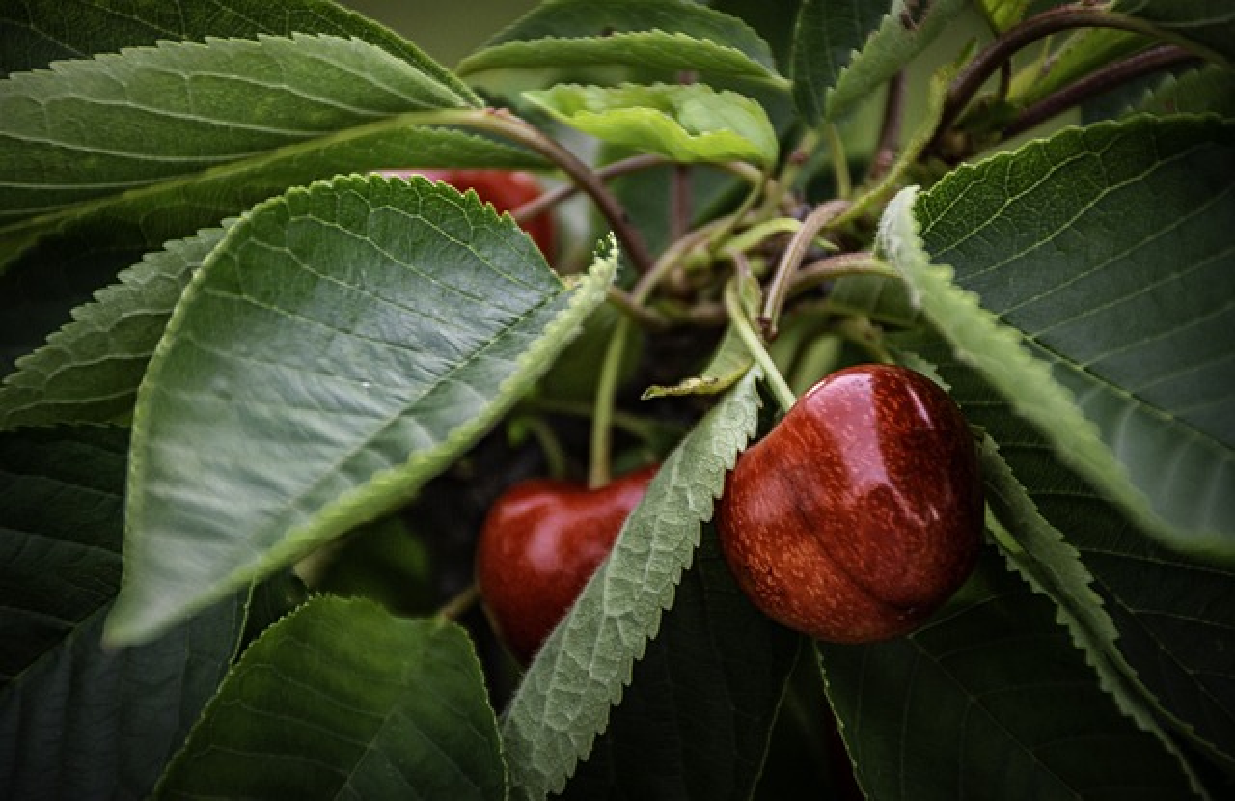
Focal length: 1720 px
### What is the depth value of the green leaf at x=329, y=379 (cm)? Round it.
15 cm.

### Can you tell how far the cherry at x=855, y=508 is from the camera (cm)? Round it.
15 cm.

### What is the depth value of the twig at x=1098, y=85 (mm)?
188 mm.

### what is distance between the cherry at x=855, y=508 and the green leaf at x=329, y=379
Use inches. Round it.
2 in.

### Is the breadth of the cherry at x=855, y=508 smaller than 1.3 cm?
Nope.

